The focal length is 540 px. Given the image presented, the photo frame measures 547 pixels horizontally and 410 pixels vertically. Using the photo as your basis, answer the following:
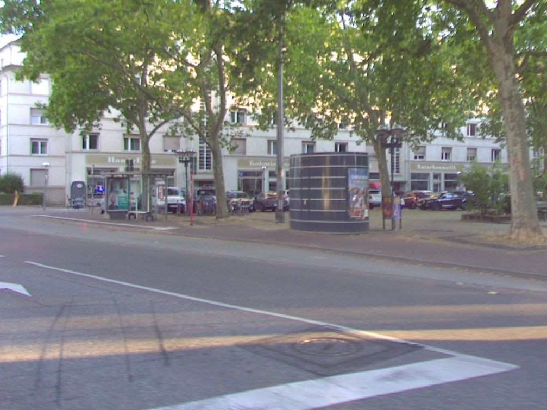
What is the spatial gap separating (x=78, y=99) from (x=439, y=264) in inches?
966

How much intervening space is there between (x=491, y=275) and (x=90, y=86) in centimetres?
2863

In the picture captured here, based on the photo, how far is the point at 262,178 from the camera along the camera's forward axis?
55705mm

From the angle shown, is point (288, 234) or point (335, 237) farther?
point (288, 234)

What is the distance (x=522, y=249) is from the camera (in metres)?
13.5

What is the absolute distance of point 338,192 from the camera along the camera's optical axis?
1808cm

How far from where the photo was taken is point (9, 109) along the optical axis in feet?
185

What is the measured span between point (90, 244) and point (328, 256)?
30.5 ft

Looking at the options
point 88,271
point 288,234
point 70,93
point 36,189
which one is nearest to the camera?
point 88,271

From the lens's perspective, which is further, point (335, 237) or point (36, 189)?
point (36, 189)

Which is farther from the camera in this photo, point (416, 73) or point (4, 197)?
point (4, 197)

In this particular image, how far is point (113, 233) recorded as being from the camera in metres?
25.0

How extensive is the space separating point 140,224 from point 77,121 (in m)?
16.9

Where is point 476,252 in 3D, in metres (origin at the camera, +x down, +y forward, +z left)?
(1.16, 13.21, -5.11)

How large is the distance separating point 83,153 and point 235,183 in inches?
552

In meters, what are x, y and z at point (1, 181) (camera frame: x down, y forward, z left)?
(-2.11, 51.04, 24.03)

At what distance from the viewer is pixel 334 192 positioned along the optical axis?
18.1 meters

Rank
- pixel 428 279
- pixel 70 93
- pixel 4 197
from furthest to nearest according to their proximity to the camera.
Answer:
pixel 4 197 > pixel 70 93 > pixel 428 279

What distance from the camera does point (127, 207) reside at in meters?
30.6

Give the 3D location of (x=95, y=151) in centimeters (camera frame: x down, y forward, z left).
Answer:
(-469, 5069, 1585)

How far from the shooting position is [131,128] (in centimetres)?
4189

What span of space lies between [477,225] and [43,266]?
1643 cm

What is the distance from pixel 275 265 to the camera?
12942 mm
